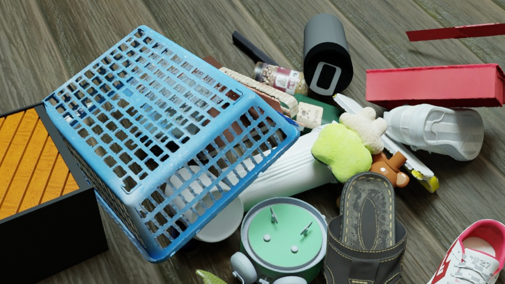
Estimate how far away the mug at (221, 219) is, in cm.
75.3
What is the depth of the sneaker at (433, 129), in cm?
89.4
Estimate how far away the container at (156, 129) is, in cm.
75.2
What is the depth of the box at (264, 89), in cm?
88.0
